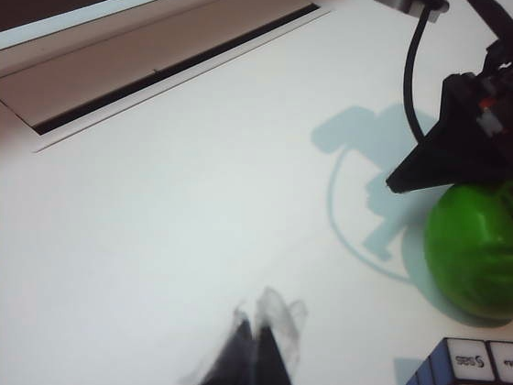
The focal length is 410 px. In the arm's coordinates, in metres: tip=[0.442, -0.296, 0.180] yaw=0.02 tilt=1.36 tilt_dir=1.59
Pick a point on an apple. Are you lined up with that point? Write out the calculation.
Apple: at (501, 248)
Spot straight below the gripper: below the image
Offset right in the image ≈ 0.115 m
Offset up in the image ≈ 0.089 m
Image right, in the arm's axes = (cos(yaw), sin(yaw)) = (cos(0.02), sin(0.02)) = (1.000, 0.020)
Image up, in the arm's axes = (-sin(yaw), cos(yaw)) = (-0.020, 1.000)
Move = offset right · image right + offset up · image up = 0.115 · (1.000, 0.020) + 0.089 · (-0.020, 1.000) = (0.113, 0.091) m
New position = tip + move = (0.442, -0.296) + (0.113, 0.091) = (0.555, -0.205) m
Length of the move = √(0.113² + 0.091²) = 0.145 m
Lined up (within 0.02 m)? 0.145 ≥ 0.02, so no
